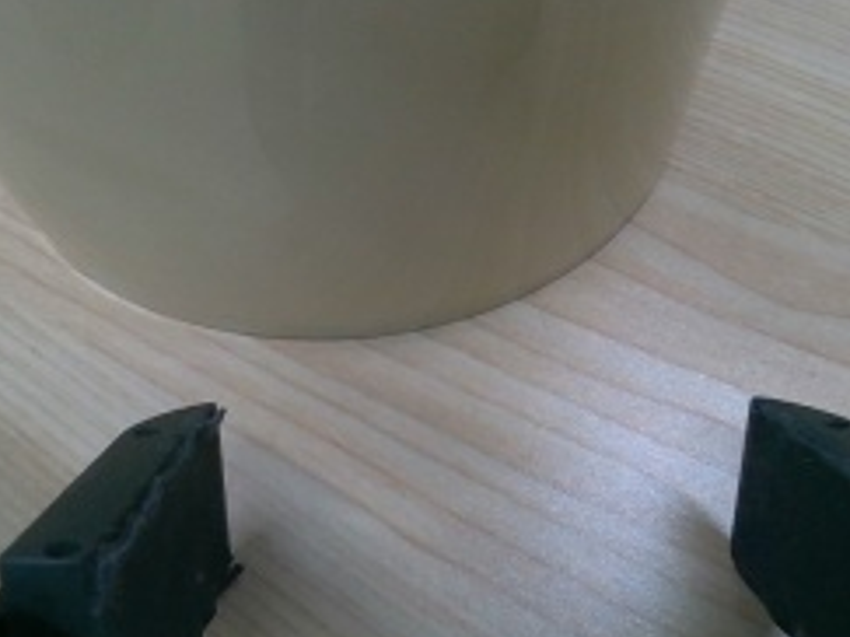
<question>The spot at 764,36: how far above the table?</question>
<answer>0 millimeters</answer>
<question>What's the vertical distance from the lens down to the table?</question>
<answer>102 millimeters</answer>
